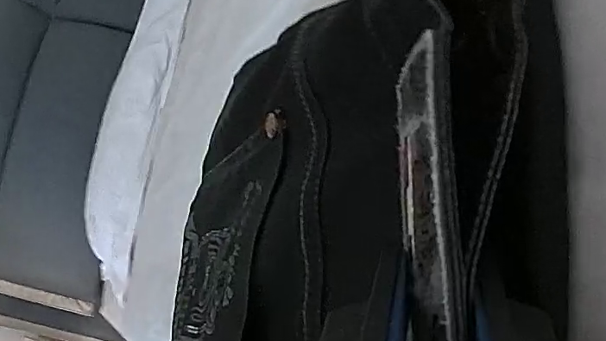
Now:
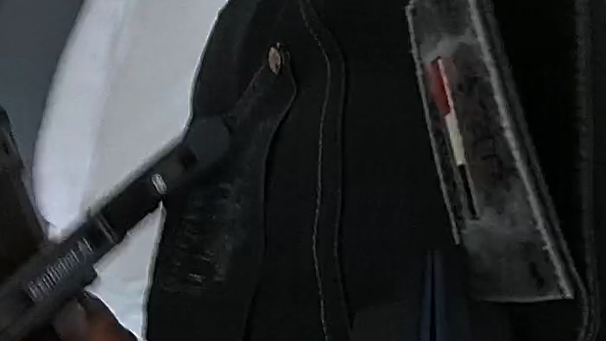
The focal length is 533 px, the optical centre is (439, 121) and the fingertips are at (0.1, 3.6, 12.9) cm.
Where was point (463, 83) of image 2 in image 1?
[418, 159]
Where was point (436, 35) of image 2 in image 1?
[409, 114]
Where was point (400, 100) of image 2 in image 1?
[376, 170]
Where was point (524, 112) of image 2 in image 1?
[456, 189]
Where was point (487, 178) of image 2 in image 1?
[422, 250]
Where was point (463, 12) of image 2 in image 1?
[424, 94]
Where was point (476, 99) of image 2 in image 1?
[424, 176]
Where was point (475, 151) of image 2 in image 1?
[418, 224]
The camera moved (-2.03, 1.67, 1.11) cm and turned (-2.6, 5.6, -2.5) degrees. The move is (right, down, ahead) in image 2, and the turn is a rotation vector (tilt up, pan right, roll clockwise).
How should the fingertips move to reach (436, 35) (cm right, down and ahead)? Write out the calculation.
In image 1: (409, 114)
Lens distortion: small
Corrected for the turn = (409, 114) rotated by (2.6, -5.6, 2.5) degrees = (357, 87)
Disparity in x = 357 - 436 = -79 px
Pixels from centre = 357 - 439 = -82 px
Depth = (focal length * move right - pixels from centre * move ahead) / disparity = (533 * (-2.03) - (-82) * 1.11) / (-79) = (-1081.99 - (-91.02)) / (-79) = -990.97 / (-79) = 12.5 cm
Right of the camera = (x - centre x) * depth / focal length = (436 - 439) * 12.5 / 533 = -0.1 cm
Down from the camera = (y - centre y) * depth / focal length = (35 - 121) * 12.5 / 533 = -2.0 cm
From the fingertips = (right, down, depth) - fingertips = (-0.1, -2.0, 12.5) - (0.1, 3.6, 12.9) = (-0.2, -5.6, -0.4) cm
Between the fingers? no
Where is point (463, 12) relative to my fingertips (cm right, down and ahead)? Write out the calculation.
In image 1: (424, 94)
Lens distortion: small
Corrected for the turn = (424, 94) rotated by (2.6, -5.6, 2.5) degrees = (373, 68)
Disparity in x = 373 - 463 = -90 px
Pixels from centre = 373 - 439 = -66 px
Depth = (focal length * move right - pixels from centre * move ahead) / disparity = (533 * (-2.03) - (-66) * 1.11) / (-90) = (-1081.99 - (-73.26)) / (-90) = -1008.73 / (-90) = 11.2 cm
Right of the camera = (x - centre x) * depth / focal length = (463 - 439) * 11.2 / 533 = 0.5 cm
Down from the camera = (y - centre y) * depth / focal length = (12 - 121) * 11.2 / 533 = -2.3 cm
From the fingertips = (right, down, depth) - fingertips = (0.5, -2.3, 11.2) - (0.1, 3.6, 12.9) = (0.4, -5.9, -1.7) cm
Between the fingers? no
